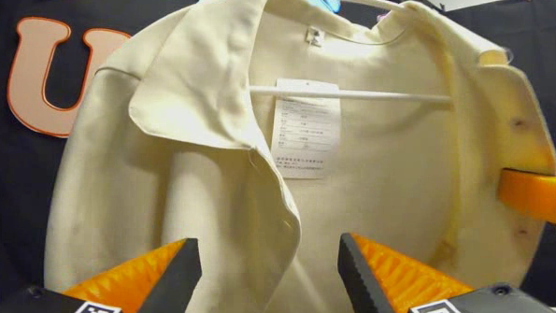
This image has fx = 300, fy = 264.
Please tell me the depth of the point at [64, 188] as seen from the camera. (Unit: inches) 8.2
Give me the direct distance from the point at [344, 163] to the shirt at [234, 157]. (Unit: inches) 3.5
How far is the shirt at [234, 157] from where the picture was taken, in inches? 9.2
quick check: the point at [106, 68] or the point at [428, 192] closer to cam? point at [106, 68]
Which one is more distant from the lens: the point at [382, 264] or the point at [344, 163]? point at [344, 163]
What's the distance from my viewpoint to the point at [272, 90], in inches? 8.6
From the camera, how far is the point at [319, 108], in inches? 9.1
